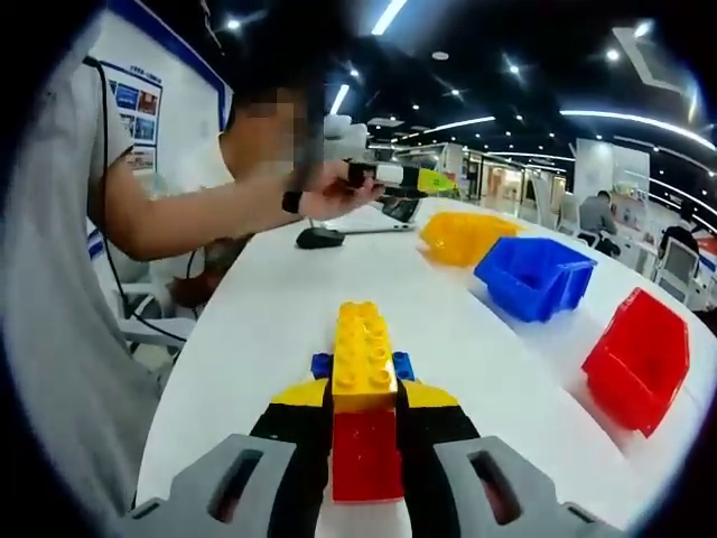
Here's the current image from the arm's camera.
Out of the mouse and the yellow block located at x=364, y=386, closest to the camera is the yellow block.
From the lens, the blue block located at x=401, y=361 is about 0.135 m away.
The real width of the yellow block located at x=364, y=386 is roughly 0.031 m.
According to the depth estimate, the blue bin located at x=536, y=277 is 0.320 m from the camera.
